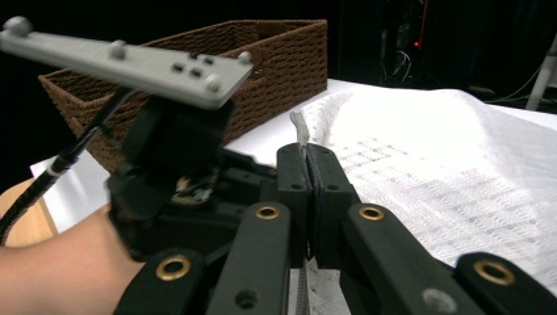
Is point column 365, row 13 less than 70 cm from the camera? no
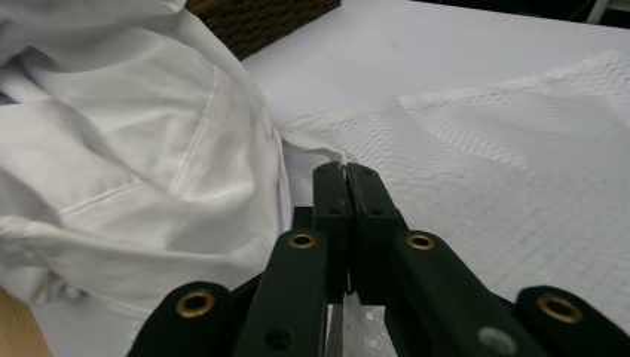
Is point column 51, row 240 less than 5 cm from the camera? no
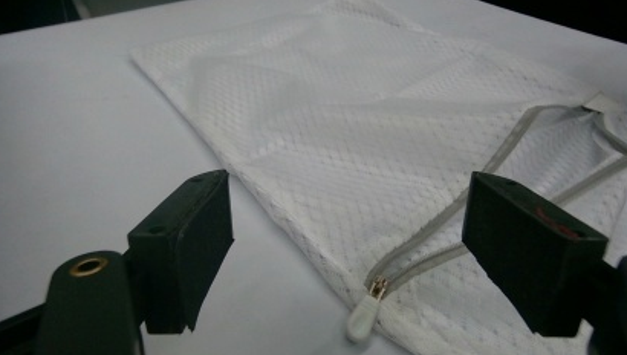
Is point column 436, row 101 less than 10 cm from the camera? no
